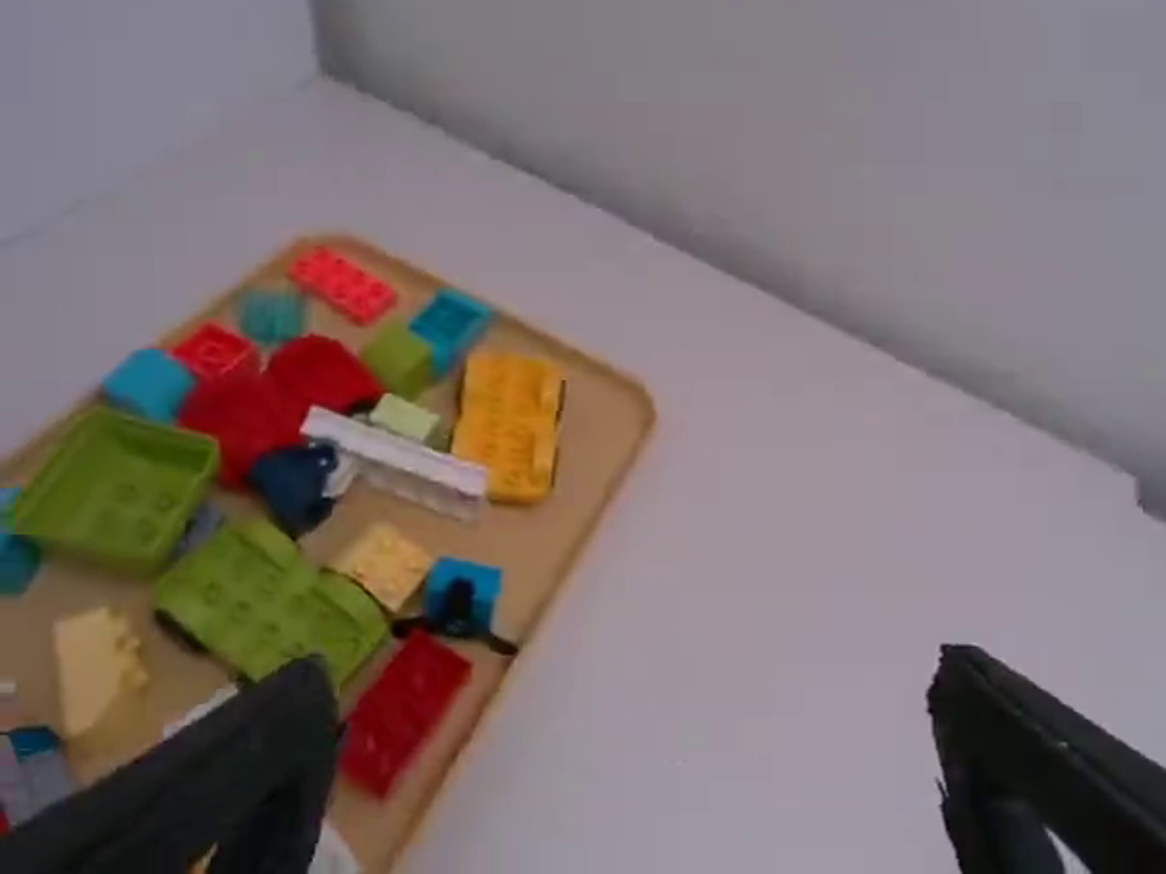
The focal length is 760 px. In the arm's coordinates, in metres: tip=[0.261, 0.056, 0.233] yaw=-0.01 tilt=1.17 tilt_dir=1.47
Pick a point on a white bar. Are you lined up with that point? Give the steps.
White bar: at (394, 460)
Going straight down, the gripper lands: below the picture
Error right in the picture ~ -0.074 m
Error up in the picture ~ 0.192 m
Picture right, in the arm's axes = (cos(yaw), sin(yaw)) = (cos(-0.01), sin(-0.01)) = (1.000, -0.010)
Picture up, in the arm's axes = (-sin(yaw), cos(yaw)) = (0.010, 1.000)
Move = error right * picture right + error up * picture up = -0.074 * (1.000, -0.010) + 0.192 * (0.010, 1.000) = (-0.072, 0.193) m
Goal = tip + move = (0.261, 0.056) + (-0.072, 0.193) = (0.189, 0.249) m
Length of the move = sqrt((-0.072)**2 + 0.193**2) = 0.206 m
Lined up (within 0.02 m)? 0.206 >= 0.02, so no
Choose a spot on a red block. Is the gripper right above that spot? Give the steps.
Red block: at (402, 710)
Going straight down, the gripper lands: below the picture
Error right in the picture ~ -0.049 m
Error up in the picture ~ 0.078 m
Picture right, in the arm's axes = (cos(yaw), sin(yaw)) = (cos(-0.01), sin(-0.01)) = (1.000, -0.010)
Picture up, in the arm's axes = (-sin(yaw), cos(yaw)) = (0.010, 1.000)
Move = error right * picture right + error up * picture up = -0.049 * (1.000, -0.010) + 0.078 * (0.010, 1.000) = (-0.048, 0.078) m
Goal = tip + move = (0.261, 0.056) + (-0.048, 0.078) = (0.213, 0.134) m
Length of the move = sqrt((-0.048)**2 + 0.078**2) = 0.092 m
Lined up (within 0.02 m)? 0.092 >= 0.02, so no
